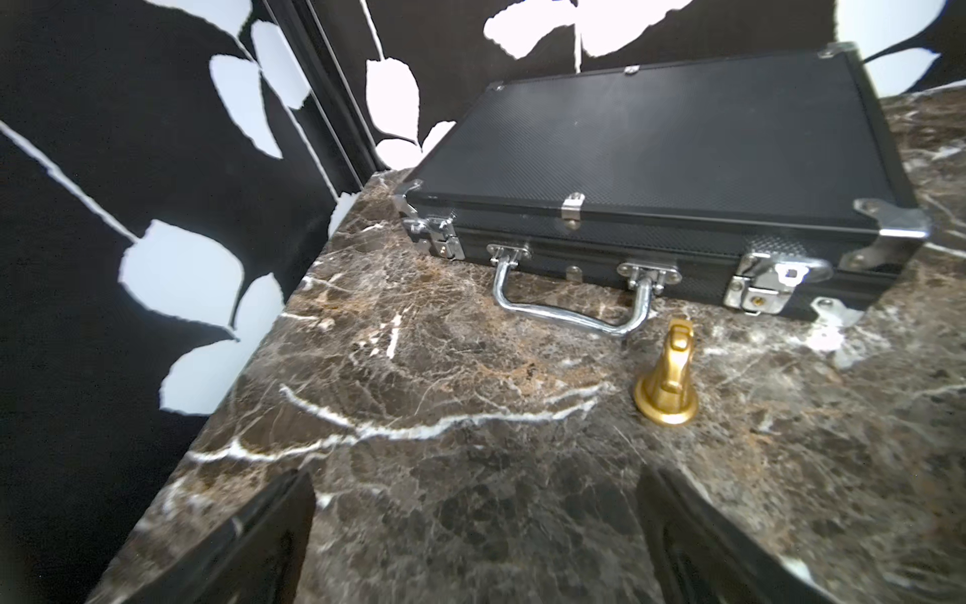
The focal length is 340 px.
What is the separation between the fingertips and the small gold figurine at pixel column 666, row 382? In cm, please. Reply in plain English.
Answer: Measured from the fingertips, the small gold figurine at pixel column 666, row 382 is 10.1 cm away.
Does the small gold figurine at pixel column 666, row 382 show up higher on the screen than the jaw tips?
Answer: Yes.
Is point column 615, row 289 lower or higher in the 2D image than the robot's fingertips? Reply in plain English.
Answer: Point column 615, row 289 is higher in the 2D image.
